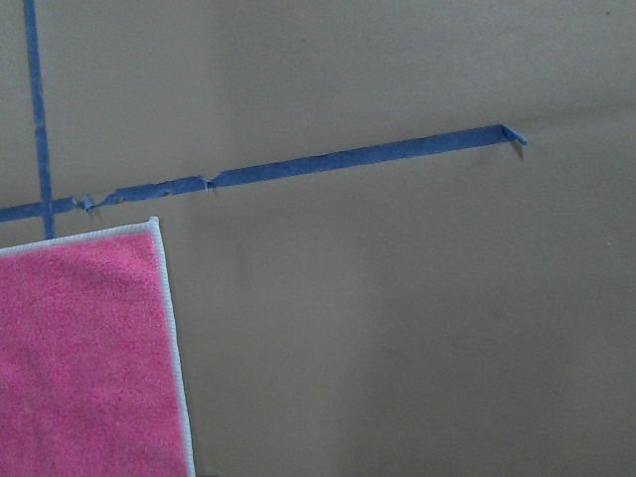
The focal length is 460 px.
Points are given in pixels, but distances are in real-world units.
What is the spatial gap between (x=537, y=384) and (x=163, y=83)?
293mm

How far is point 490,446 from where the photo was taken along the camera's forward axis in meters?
0.25

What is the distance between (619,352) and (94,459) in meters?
0.33

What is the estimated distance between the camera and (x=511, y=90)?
0.819ft

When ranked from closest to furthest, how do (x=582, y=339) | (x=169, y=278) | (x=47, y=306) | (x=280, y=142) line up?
(x=582, y=339) → (x=280, y=142) → (x=169, y=278) → (x=47, y=306)

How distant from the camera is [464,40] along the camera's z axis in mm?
256

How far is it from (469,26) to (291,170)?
5.09 inches

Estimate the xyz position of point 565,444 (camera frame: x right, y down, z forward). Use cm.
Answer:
(13.1, 11.0, 24.2)

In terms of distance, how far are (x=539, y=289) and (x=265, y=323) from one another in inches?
6.26

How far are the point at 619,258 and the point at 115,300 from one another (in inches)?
12.00

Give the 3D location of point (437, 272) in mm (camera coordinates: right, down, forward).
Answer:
(67, 20, 260)

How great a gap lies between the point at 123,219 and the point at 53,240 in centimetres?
5.9

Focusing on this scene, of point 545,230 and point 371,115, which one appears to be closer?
point 545,230

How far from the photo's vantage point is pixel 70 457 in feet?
1.06

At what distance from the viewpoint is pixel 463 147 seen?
256mm

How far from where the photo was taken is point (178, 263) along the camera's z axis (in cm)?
30.4

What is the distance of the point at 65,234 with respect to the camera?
0.33m

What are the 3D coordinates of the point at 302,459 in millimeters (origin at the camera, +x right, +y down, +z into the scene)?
(-10, 136, 281)

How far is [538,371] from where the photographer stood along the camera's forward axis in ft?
0.81

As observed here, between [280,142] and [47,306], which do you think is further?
[47,306]

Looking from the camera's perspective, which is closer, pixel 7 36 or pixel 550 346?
pixel 550 346

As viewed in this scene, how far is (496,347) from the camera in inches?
9.91

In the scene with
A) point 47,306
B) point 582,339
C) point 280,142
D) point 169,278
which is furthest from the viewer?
point 47,306
